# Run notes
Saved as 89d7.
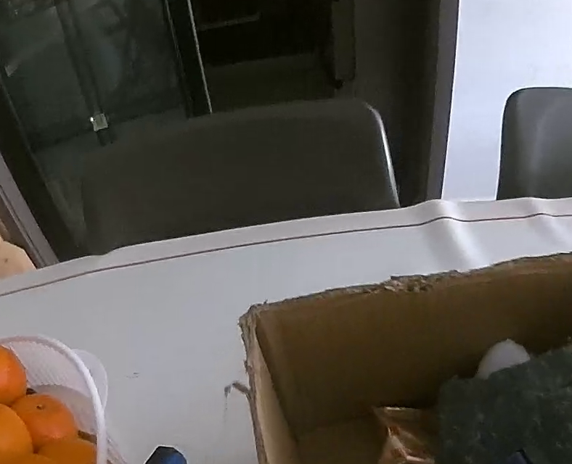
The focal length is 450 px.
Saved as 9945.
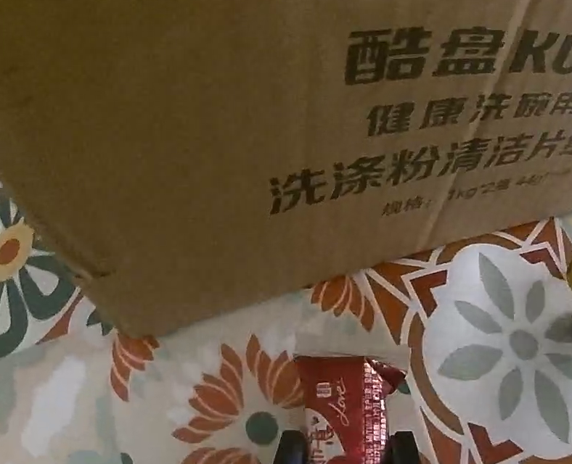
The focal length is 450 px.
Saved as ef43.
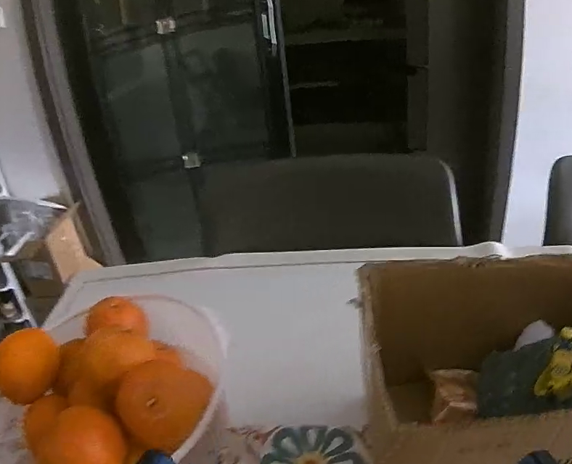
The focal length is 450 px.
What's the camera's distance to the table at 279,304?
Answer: I'd estimate 54.7cm.
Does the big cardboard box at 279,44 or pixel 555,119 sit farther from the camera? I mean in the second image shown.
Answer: Farther: pixel 555,119
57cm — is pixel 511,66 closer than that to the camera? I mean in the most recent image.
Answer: nope
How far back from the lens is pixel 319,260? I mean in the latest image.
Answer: It's about 62.0cm away.
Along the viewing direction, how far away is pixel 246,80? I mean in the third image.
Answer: Roughly 144.2cm.
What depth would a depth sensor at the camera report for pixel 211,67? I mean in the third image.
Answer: Estimated at 142.8cm.
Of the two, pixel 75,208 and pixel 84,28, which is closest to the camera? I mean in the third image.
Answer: Should be pixel 84,28.
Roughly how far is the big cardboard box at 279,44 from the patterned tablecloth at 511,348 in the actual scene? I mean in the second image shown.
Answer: Close to 12.3cm.
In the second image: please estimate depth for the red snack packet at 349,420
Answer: That's 10.7cm.
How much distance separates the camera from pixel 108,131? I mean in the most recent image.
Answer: Roughly 157.4cm.
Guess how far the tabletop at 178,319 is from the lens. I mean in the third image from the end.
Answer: About 42.9cm.
